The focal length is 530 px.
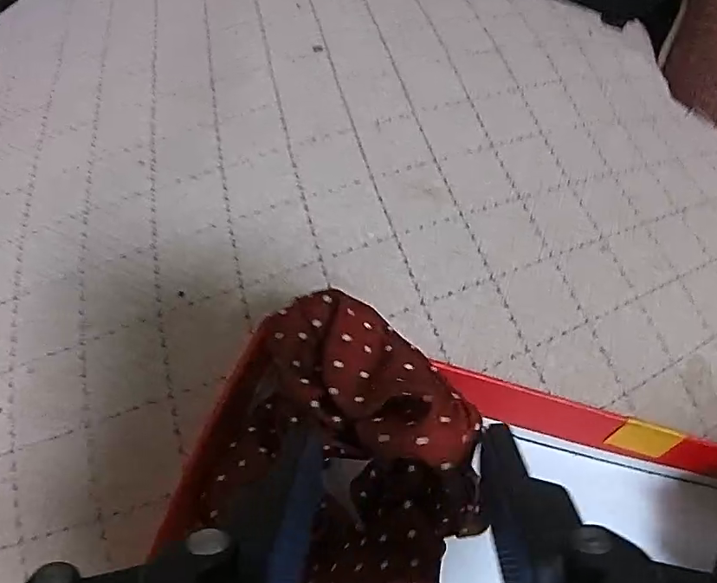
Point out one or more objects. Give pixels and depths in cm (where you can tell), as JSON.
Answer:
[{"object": "red-rimmed box", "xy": [577, 414], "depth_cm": 15.8}, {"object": "red dotted scrunchie", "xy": [372, 469]}]

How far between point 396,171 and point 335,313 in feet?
0.407

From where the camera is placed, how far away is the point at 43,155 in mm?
245

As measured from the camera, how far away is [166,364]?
18.7cm

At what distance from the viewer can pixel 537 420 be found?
166mm

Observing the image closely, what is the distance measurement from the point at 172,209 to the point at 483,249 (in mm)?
139

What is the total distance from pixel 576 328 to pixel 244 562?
0.176m

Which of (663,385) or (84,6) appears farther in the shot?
(84,6)

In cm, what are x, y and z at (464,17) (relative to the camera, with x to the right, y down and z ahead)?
(6.8, -18.4, 31.9)

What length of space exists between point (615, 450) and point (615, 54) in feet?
1.003

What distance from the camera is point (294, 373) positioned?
0.138 m

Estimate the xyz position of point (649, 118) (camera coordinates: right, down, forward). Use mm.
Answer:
(192, -118, 304)

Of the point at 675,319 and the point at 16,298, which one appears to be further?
the point at 675,319

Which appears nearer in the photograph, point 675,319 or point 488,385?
point 488,385

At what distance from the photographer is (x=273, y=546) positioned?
0.078 meters

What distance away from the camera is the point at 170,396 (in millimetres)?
180

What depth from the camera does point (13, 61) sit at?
296 millimetres

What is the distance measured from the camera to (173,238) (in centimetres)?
21.8
